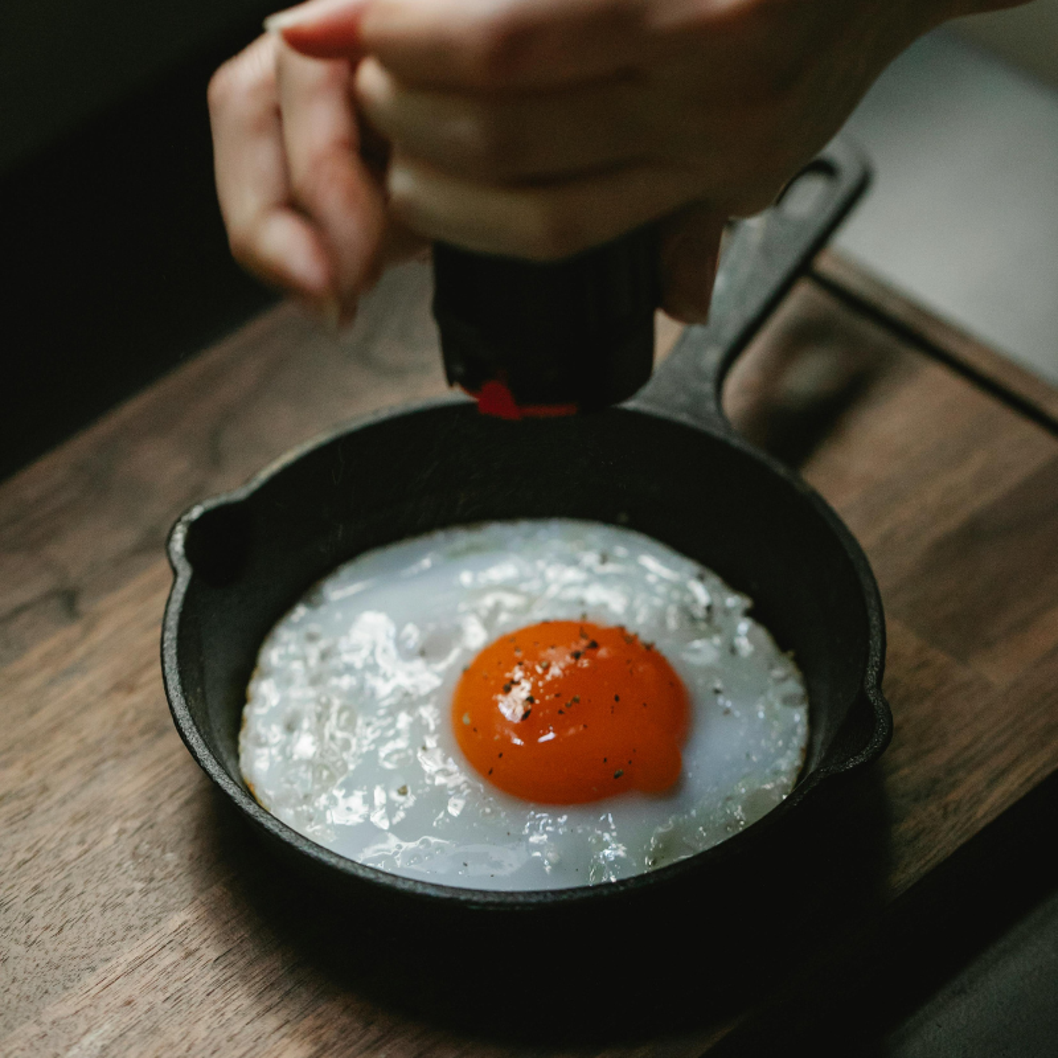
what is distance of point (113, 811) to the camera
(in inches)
About 16.7 inches from the camera.

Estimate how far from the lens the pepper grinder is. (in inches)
It's about 12.9 inches away.

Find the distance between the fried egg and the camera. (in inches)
Approximately 16.5 inches.

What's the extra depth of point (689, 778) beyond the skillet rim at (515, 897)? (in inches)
I'd say 2.8 inches.

